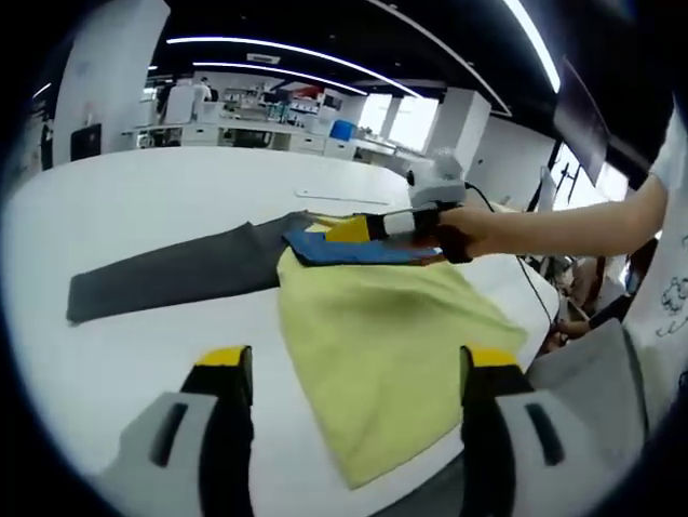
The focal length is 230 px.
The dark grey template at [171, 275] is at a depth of twenty-three centimetres.
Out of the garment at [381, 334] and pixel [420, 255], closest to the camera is the garment at [381, 334].
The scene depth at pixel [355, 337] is twenty-four centimetres.
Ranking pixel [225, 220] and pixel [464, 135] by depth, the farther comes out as pixel [464, 135].
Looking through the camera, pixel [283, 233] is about thirty-eight centimetres away.
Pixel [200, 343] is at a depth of eighteen centimetres.
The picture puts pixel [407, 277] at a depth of thirty-six centimetres.
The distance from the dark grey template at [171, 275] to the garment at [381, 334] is twenty-seven centimetres.
